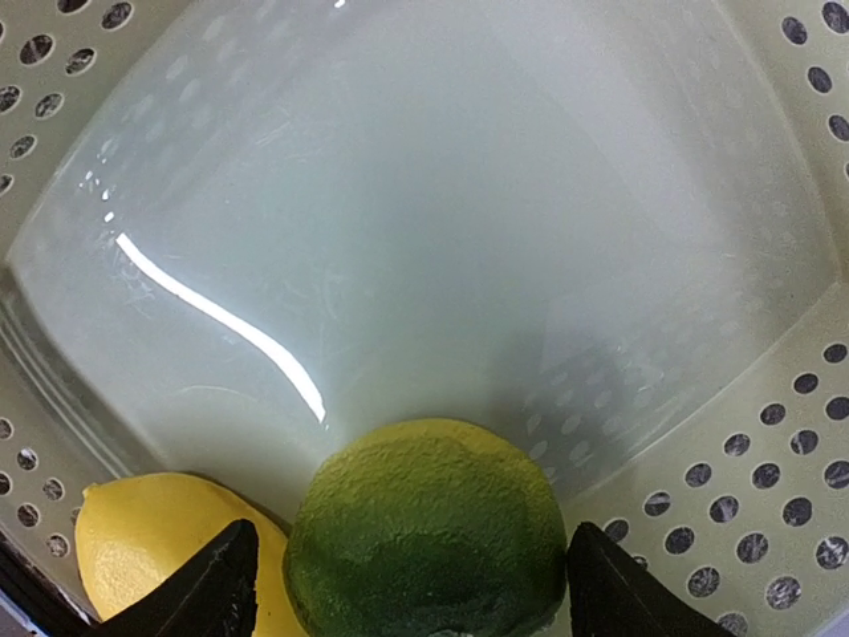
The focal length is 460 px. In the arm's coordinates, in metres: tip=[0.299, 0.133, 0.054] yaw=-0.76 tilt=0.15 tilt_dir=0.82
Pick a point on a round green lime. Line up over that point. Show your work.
Round green lime: at (425, 524)
Going straight down, the gripper lands at: (414, 550)
Offset right in the picture ~ 0.002 m
Offset up in the picture ~ 0.013 m
Picture right, in the arm's axes = (cos(yaw), sin(yaw)) = (cos(-0.76), sin(-0.76)) = (0.725, -0.689)
Picture up, in the arm's axes = (-sin(yaw), cos(yaw)) = (0.689, 0.725)
Move = offset right * picture right + offset up * picture up = 0.002 * (0.725, -0.689) + 0.013 * (0.689, 0.725) = (0.010, 0.008) m
Target = tip + move = (0.299, 0.133) + (0.010, 0.008) = (0.309, 0.141) m
Distance to move = sqrt(0.010**2 + 0.008**2) = 0.013 m
Lined up to begin with (within 0.02 m)? 0.013 < 0.02, so yes
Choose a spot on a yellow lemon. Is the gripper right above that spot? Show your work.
Yellow lemon: at (139, 544)
Going straight down, the gripper lands at: (414, 550)
Offset right in the picture ~ -0.074 m
Offset up in the picture ~ -0.009 m
Picture right, in the arm's axes = (cos(yaw), sin(yaw)) = (cos(-0.76), sin(-0.76)) = (0.725, -0.689)
Picture up, in the arm's axes = (-sin(yaw), cos(yaw)) = (0.689, 0.725)
Move = offset right * picture right + offset up * picture up = -0.074 * (0.725, -0.689) + (-0.009) * (0.689, 0.725) = (-0.060, 0.044) m
Target = tip + move = (0.299, 0.133) + (-0.060, 0.044) = (0.239, 0.177) m
Distance to move = sqrt((-0.060)**2 + 0.044**2) = 0.074 m
Lined up (within 0.02 m)? 0.074 >= 0.02, so no
